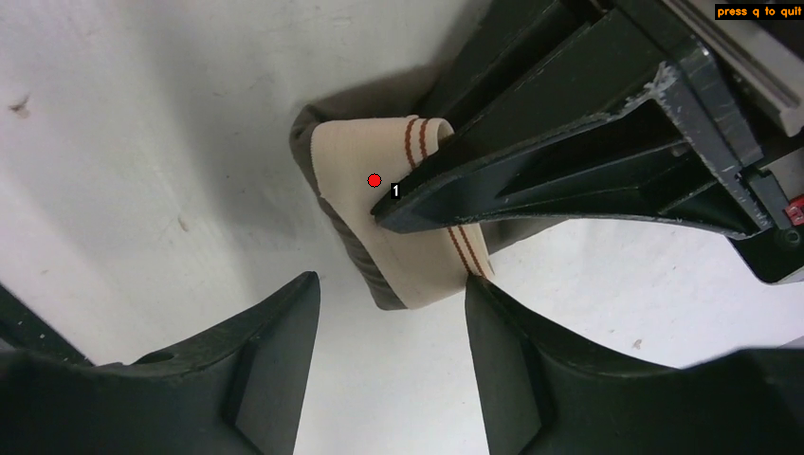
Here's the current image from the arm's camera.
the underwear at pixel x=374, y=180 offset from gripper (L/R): 0.4 cm left
